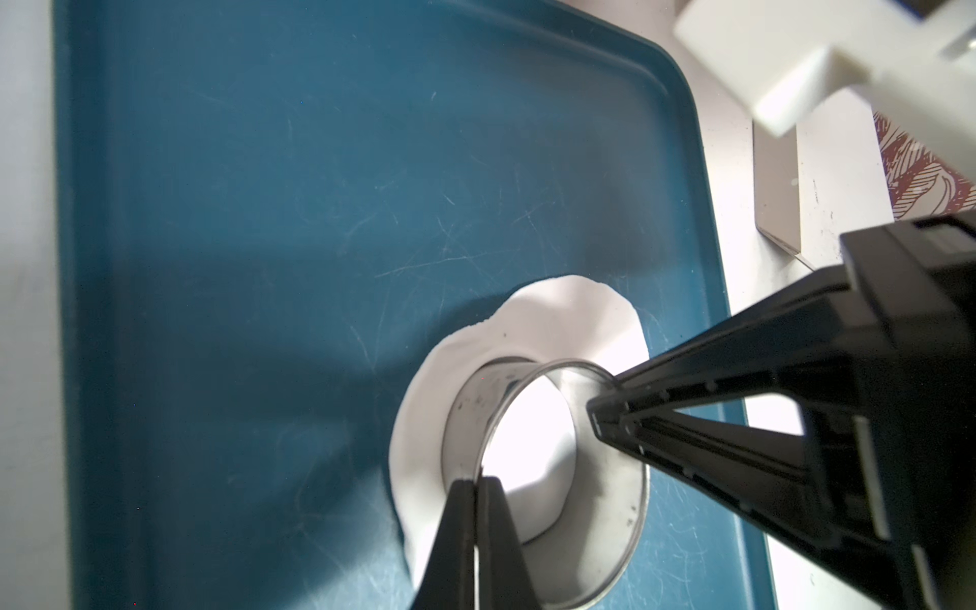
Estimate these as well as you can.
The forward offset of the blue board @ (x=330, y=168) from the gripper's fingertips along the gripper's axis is 5.5 cm.
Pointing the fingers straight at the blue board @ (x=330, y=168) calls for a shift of 4.9 cm to the left and 7.3 cm up.
